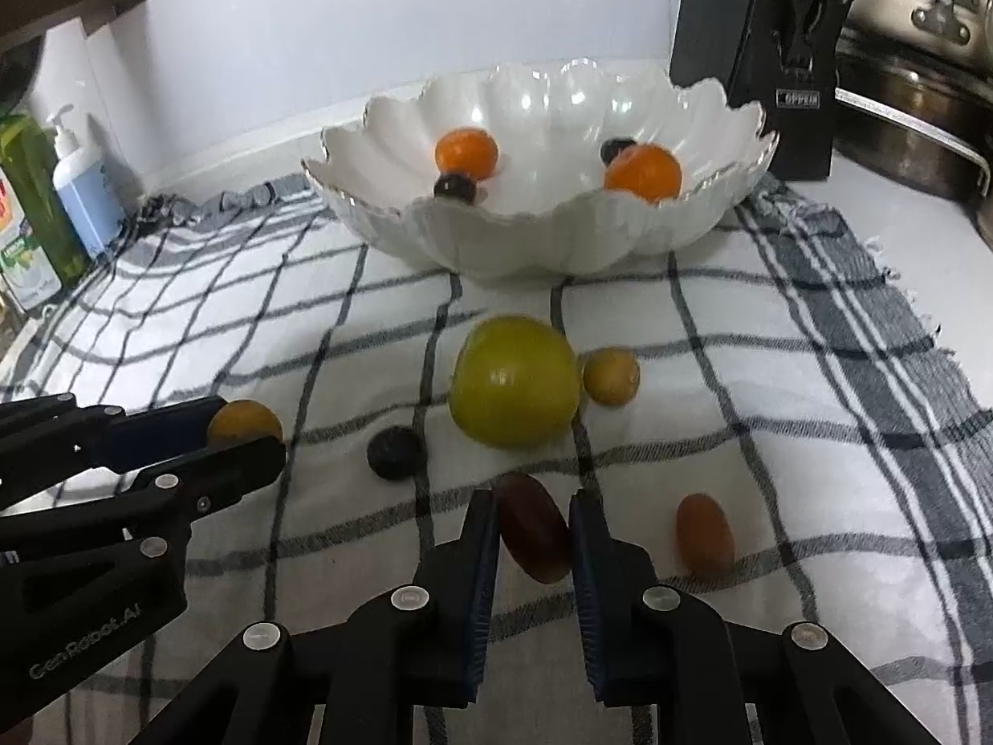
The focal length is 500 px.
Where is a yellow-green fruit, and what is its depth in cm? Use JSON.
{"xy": [515, 384], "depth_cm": 15.8}
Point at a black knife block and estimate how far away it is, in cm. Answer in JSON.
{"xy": [734, 11], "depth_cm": 25.5}
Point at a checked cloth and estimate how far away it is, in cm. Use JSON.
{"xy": [796, 395], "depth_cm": 18.7}
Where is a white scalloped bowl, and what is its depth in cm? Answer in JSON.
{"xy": [547, 214], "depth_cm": 18.1}
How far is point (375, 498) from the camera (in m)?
0.173
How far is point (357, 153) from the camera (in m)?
0.303
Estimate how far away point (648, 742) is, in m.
0.107
